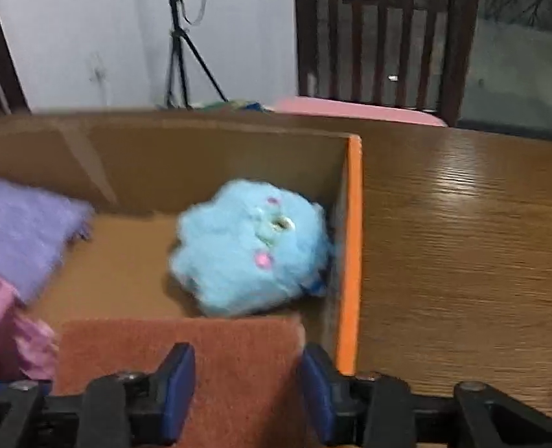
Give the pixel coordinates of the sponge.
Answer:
(194,357)

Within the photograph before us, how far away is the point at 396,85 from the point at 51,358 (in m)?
1.037

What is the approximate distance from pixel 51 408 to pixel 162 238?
0.230m

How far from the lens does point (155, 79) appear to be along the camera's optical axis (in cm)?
184.1

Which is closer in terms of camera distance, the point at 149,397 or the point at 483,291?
the point at 149,397

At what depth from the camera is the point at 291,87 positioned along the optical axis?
1.807 meters

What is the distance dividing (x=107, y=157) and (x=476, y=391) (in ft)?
0.909

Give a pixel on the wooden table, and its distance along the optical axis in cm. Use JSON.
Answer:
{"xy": [505, 241], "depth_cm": 30.5}

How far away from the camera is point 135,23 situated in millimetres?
1666

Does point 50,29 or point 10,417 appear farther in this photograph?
point 50,29

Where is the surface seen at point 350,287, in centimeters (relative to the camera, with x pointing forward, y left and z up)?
(18.0, -2.8, -2.4)

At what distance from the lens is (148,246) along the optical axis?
303 mm

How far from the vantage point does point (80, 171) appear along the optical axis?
12.31 inches

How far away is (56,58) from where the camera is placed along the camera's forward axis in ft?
4.019

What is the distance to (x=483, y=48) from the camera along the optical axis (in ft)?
5.756

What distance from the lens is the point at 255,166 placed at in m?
0.294

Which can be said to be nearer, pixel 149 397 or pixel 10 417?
pixel 10 417

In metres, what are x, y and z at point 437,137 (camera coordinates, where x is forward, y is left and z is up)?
(0.413, -0.145, 0.078)

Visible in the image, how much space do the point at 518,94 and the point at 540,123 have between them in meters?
0.160
